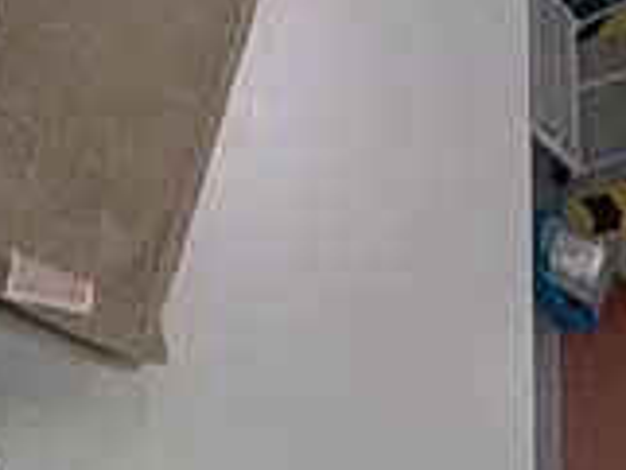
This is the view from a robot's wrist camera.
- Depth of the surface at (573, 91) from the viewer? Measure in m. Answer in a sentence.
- The depth of the surface at (573, 91) is 2.493 metres.
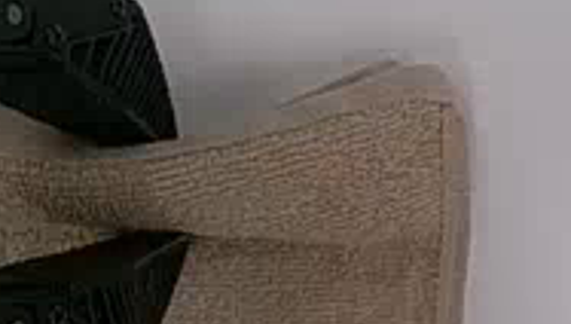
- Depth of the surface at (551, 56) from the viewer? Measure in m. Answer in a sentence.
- The depth of the surface at (551, 56) is 0.212 metres.
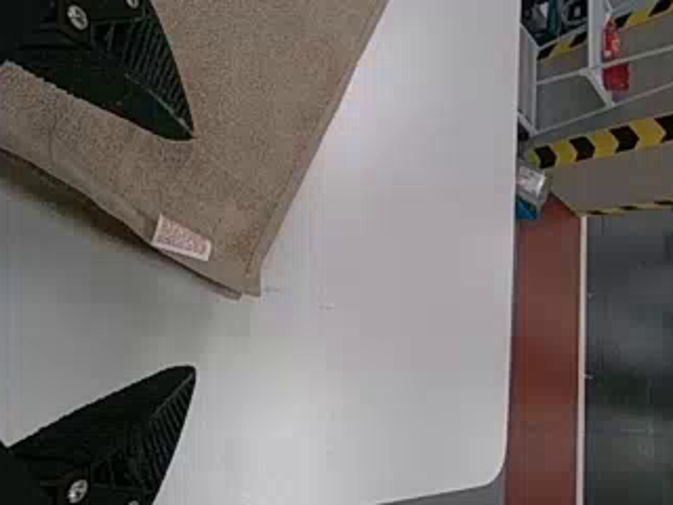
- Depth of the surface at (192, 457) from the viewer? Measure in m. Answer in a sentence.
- The depth of the surface at (192, 457) is 0.256 metres.
